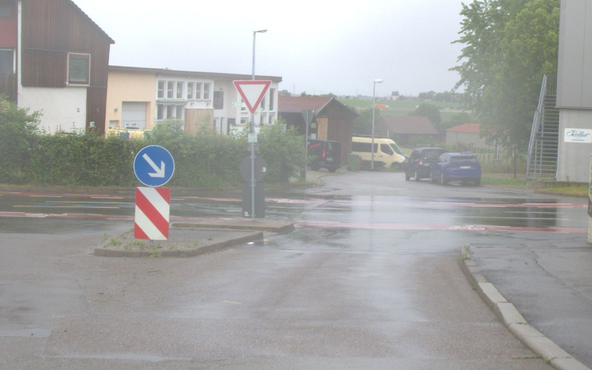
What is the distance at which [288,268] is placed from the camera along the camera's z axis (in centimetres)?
1713

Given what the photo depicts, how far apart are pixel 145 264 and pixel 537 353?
24.8ft

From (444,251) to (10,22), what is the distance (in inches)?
1565

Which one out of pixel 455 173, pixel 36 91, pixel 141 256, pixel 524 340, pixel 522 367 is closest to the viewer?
pixel 522 367

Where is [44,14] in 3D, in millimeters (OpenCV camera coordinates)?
(-10597, -7132, 56300)

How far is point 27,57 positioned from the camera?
57512mm

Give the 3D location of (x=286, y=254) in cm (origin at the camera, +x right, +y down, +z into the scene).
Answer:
(-13, 100, 1935)

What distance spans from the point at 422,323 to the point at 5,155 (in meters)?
37.6

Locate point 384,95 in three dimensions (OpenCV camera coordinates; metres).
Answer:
(1.91, -1.89, 28.71)

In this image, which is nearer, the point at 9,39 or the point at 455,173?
the point at 9,39

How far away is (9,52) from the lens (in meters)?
58.0

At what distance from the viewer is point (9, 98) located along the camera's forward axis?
158ft

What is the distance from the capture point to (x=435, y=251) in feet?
70.0

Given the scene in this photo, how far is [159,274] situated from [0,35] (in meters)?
43.9

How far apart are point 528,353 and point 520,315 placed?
174 cm

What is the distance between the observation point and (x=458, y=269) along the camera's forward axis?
17724mm

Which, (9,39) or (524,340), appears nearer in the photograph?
(524,340)

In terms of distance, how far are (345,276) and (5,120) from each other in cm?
3380

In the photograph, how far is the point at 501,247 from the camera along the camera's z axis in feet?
64.1

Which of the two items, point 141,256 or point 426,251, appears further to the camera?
point 426,251

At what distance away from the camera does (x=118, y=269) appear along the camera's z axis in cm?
1651

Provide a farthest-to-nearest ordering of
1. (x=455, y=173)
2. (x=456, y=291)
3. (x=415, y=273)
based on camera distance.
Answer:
(x=455, y=173)
(x=415, y=273)
(x=456, y=291)

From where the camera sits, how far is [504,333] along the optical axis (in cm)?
1158
